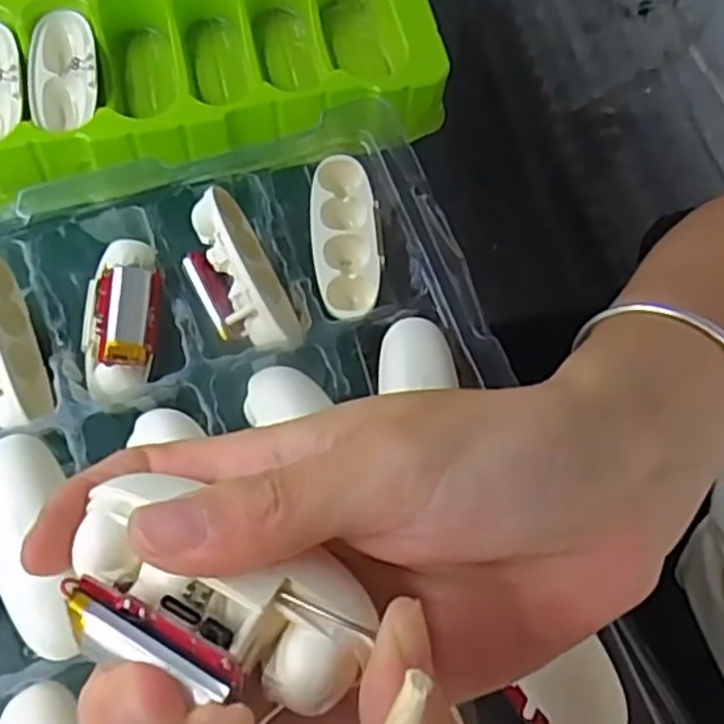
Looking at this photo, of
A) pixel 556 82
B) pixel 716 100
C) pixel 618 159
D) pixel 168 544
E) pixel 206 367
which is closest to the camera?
pixel 168 544

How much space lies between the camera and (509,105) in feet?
3.37

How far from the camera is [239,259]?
260 millimetres

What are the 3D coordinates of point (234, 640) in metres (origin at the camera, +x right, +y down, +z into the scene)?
(-0.023, 0.049, 0.136)

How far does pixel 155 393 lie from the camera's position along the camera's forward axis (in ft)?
0.81

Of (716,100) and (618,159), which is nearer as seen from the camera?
(716,100)

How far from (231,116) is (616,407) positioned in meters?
0.19

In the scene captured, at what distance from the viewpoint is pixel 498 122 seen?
3.372 feet

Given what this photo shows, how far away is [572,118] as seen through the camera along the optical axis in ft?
3.27

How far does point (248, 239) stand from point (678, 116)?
2.326 ft

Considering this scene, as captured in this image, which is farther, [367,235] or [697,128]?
[697,128]

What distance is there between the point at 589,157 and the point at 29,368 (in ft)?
2.71

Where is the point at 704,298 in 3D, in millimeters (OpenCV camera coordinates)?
(119, -23, 264)

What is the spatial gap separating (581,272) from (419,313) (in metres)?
0.75

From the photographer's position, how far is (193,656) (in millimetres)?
136

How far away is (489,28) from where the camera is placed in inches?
41.68

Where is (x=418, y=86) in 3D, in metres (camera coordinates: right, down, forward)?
(0.022, -0.110, 0.293)

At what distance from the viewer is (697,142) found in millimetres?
824

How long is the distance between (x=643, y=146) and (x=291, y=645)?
839 mm

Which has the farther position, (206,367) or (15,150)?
(15,150)

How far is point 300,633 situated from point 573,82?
3.226 feet

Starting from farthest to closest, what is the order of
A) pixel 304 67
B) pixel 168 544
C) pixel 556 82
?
pixel 556 82, pixel 304 67, pixel 168 544

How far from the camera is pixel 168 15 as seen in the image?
0.31m
